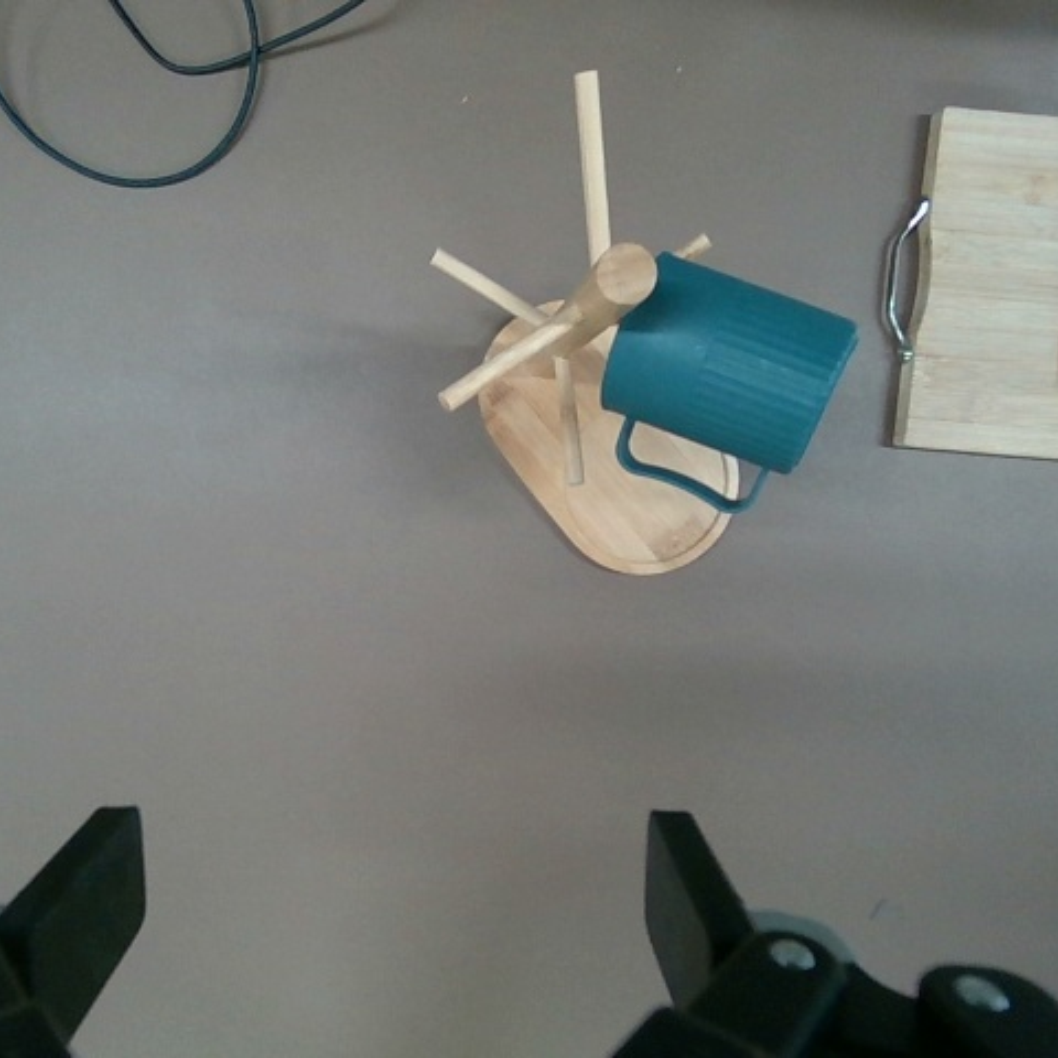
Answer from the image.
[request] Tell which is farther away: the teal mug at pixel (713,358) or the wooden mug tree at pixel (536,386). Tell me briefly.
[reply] The wooden mug tree, it's more distant.
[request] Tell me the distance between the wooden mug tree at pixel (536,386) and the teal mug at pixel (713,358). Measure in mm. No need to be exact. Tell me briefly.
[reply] Straight line: 254 mm.
